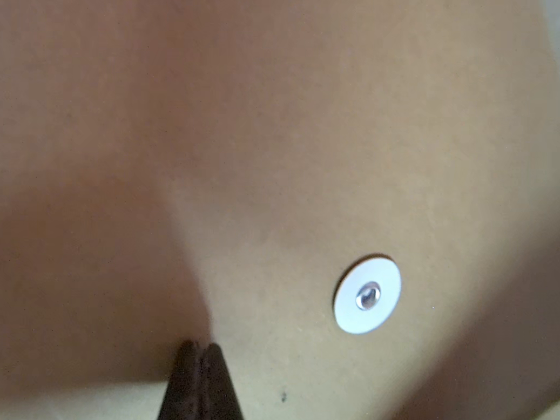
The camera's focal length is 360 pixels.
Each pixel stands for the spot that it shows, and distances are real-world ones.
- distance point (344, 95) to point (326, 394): 8.9 centimetres.
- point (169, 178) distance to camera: 7.5 centimetres.
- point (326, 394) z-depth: 13.0 centimetres.
